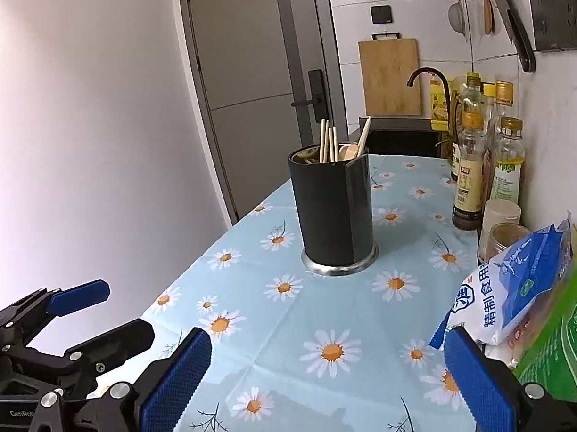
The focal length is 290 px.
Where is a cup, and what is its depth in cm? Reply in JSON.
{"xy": [333, 192], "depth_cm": 34.9}
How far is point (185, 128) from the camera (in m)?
1.526
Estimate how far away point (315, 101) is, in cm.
129.3
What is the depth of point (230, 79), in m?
1.370
